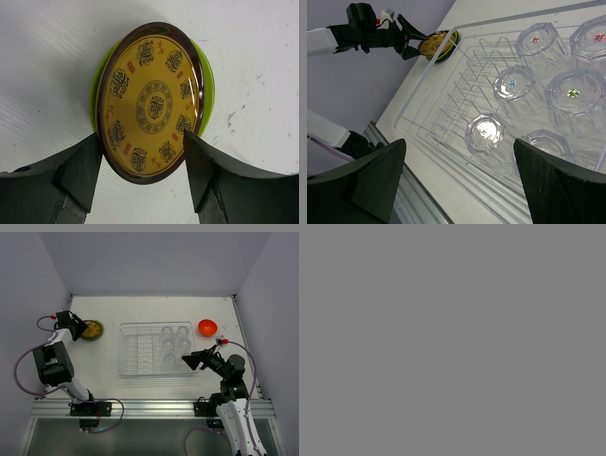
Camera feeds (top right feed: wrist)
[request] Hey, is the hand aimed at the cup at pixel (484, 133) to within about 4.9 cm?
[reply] no
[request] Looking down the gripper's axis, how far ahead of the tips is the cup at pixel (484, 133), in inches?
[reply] About 2.6 in, forward only.
